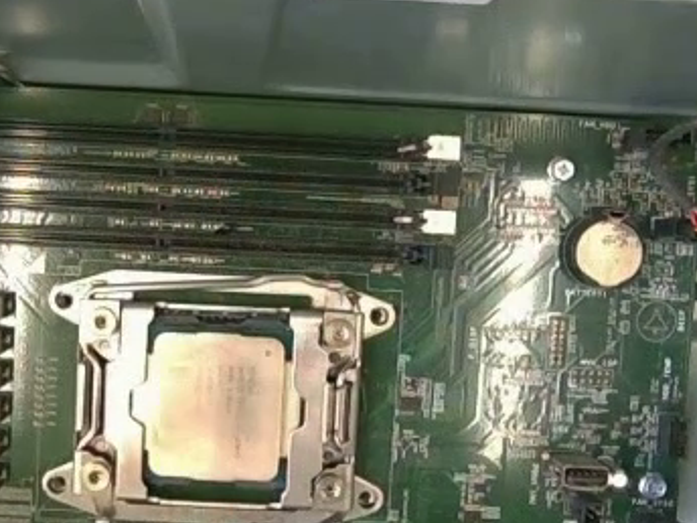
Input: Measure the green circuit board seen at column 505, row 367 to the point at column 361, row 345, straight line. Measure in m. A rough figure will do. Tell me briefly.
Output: Around 0.04 m.
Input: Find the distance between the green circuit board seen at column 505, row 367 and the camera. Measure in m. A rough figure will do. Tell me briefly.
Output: Depth: 0.25 m.
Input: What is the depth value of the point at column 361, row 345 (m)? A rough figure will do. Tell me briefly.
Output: Roughly 0.25 m from the viewpoint.
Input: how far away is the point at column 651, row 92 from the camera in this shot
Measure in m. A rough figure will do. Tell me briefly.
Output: Approximately 0.21 m.
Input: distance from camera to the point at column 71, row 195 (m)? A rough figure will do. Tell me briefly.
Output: Roughly 0.23 m.
